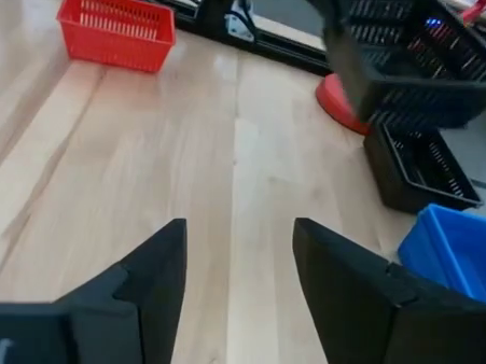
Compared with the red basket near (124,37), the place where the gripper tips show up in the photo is lower.
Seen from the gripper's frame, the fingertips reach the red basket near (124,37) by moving 11.7 cm left, 6.2 cm up and 38.4 cm forward.
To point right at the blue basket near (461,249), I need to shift 28.7 cm right and 17.0 cm down.
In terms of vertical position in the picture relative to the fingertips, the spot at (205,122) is further up.
